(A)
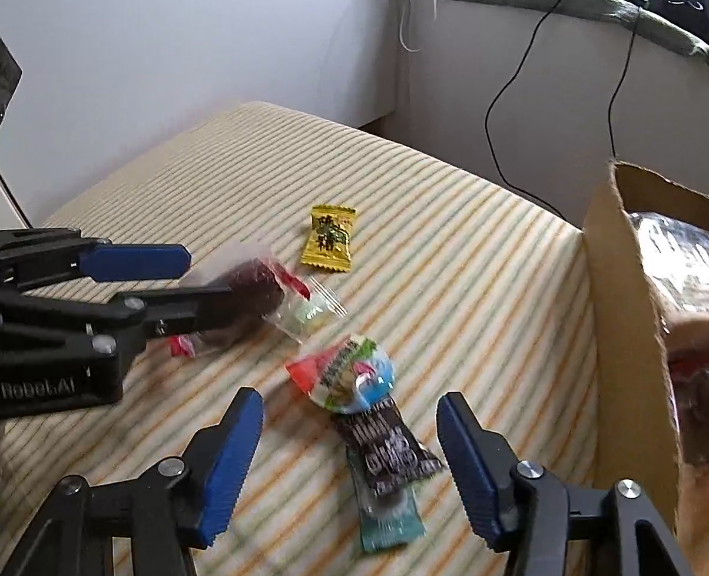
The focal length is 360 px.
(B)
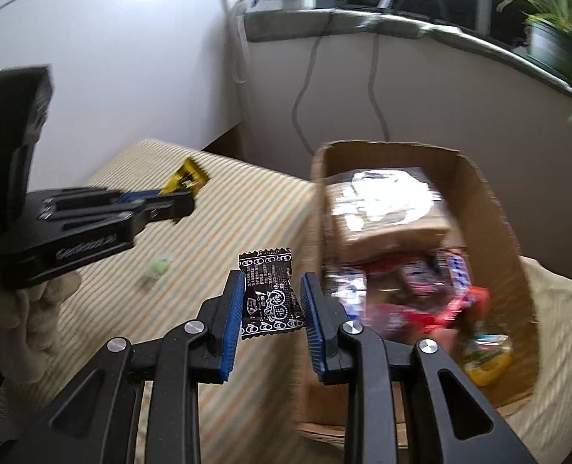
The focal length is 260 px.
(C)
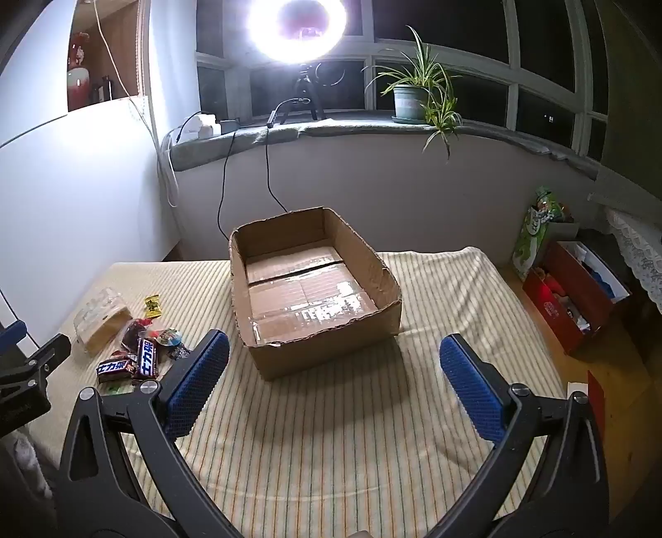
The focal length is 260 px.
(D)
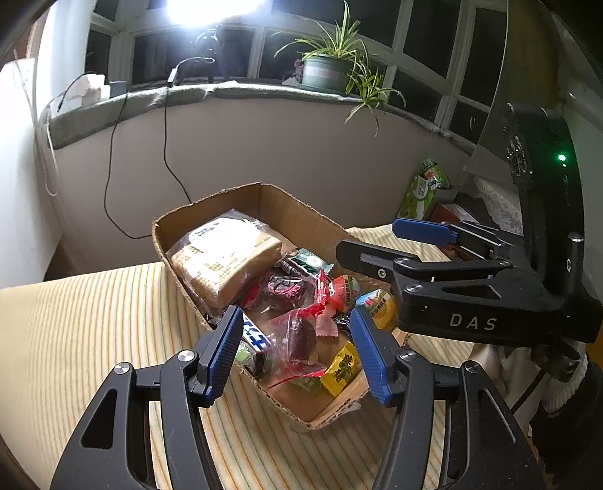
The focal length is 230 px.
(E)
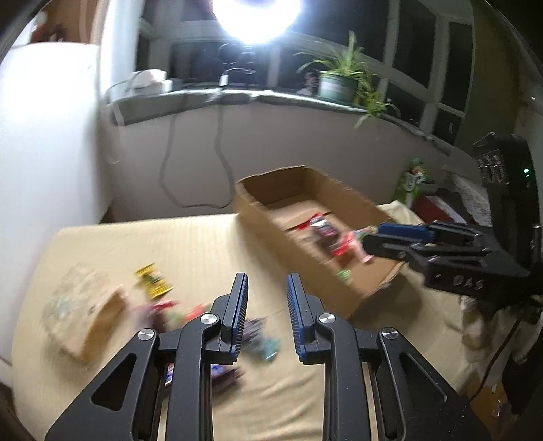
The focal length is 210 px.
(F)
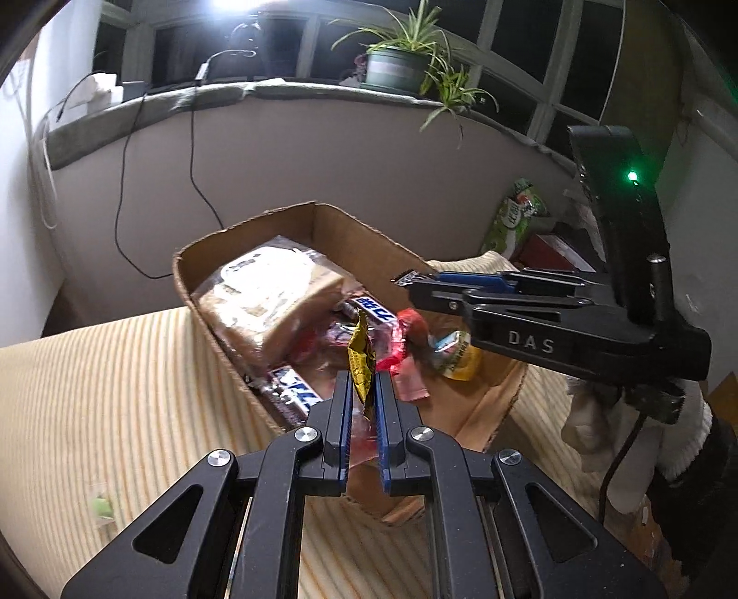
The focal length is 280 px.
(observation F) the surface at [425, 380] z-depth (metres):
0.22
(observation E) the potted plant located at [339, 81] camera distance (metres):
0.55
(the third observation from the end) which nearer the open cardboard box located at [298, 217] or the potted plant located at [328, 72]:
open cardboard box
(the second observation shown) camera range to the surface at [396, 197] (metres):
0.21
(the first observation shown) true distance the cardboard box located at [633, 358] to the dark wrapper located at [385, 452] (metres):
0.11
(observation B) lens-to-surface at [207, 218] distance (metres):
0.28
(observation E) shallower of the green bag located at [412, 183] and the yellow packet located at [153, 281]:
yellow packet
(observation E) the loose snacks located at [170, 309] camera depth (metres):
0.19
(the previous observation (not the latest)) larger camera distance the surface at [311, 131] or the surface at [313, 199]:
surface at [311, 131]
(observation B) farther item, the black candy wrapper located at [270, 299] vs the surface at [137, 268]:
surface at [137, 268]
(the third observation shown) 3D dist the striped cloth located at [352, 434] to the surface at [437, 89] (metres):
0.73
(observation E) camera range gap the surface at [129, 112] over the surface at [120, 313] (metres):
0.24
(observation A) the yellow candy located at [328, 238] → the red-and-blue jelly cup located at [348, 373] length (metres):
0.09
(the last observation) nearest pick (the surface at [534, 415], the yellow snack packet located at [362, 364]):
yellow snack packet located at [362, 364]
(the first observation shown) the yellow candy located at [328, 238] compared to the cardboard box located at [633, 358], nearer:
cardboard box
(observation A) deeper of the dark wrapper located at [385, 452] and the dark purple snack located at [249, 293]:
dark purple snack
